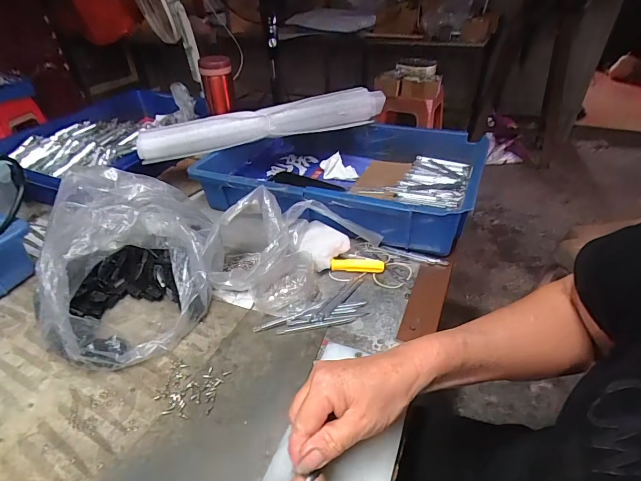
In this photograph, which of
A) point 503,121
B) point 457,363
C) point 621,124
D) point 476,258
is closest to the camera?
point 457,363

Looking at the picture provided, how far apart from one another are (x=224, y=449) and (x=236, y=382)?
0.209ft

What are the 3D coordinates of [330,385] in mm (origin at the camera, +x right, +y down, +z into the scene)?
(8, 105, 261)

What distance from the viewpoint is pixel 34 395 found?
0.354 metres

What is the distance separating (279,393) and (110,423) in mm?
157

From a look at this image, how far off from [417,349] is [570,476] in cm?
11.7

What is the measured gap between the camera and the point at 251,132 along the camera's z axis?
0.620m

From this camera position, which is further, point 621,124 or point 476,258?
point 621,124

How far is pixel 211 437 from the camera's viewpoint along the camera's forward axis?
0.320m

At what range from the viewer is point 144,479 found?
291mm

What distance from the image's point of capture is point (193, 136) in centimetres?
59.4

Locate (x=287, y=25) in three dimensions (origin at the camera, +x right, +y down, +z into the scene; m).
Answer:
(-0.136, -0.881, 1.565)

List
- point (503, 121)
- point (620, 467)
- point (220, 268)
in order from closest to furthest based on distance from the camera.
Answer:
point (620, 467)
point (220, 268)
point (503, 121)

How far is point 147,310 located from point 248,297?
0.403 feet

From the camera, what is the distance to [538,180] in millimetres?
1769

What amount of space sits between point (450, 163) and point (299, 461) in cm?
55.5

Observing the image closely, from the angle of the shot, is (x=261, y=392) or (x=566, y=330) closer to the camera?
(x=566, y=330)

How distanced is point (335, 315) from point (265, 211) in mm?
154

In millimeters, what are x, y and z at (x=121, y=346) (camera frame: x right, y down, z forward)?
(-206, 111, 377)

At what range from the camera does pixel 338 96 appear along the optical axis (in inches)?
25.37

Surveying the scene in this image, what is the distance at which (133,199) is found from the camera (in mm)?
450

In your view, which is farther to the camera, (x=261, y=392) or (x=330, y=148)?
(x=330, y=148)

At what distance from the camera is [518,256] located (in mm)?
1381
